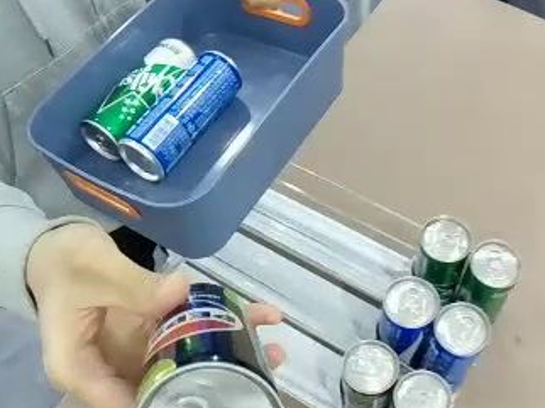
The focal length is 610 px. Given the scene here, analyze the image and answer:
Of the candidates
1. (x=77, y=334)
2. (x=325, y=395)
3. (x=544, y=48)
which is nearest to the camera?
(x=77, y=334)

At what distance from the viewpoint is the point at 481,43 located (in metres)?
0.925

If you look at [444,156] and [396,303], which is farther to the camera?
[444,156]

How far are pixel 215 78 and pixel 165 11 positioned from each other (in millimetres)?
105

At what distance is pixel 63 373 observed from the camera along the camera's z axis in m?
0.295

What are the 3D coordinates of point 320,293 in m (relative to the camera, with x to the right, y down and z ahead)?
(0.057, 0.104, 0.705)

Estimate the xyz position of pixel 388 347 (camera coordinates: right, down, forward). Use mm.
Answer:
(107, 129, 540)

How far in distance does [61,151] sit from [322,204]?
1.168ft

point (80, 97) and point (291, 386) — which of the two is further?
point (291, 386)

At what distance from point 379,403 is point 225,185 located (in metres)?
0.256

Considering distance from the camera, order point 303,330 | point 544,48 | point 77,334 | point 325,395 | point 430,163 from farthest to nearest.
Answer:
point 544,48 > point 430,163 > point 303,330 > point 325,395 > point 77,334

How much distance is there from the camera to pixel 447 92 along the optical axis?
2.849 ft

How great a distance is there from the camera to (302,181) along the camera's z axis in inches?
31.44

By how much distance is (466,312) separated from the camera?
0.531m

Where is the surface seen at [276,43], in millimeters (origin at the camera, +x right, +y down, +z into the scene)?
(6, -170, 629)

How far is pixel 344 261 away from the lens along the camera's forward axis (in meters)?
0.725

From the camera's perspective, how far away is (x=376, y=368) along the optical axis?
20.86 inches

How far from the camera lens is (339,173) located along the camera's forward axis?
80.2 centimetres

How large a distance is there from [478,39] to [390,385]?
63.4cm

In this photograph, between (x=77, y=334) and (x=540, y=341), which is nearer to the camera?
(x=77, y=334)

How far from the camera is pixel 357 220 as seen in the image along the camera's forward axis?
2.486 ft

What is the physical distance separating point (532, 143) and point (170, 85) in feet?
1.727

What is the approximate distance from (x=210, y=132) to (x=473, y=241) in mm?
365
